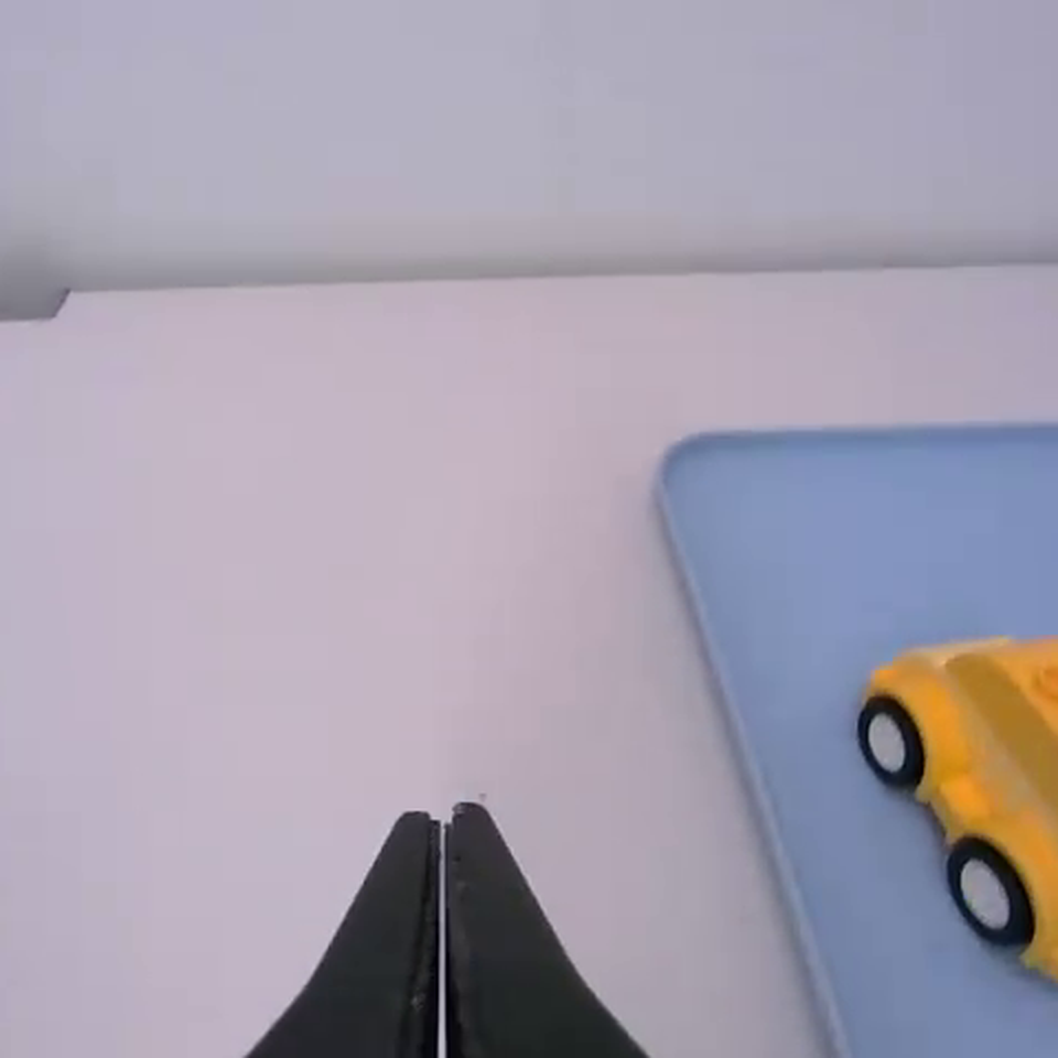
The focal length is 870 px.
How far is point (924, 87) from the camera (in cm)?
48.2
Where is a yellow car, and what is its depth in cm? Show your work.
Position in the image: (1015, 737)
Edges: (998, 640), (998, 944)
Size in the image = 944 - 640 = 304 px
Real size ≈ 8.3 cm
Depth = focal length · real size / size in the image = 870 · 8.3 / 304 = 23.8 cm
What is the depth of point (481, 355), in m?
0.466
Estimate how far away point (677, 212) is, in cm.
53.0
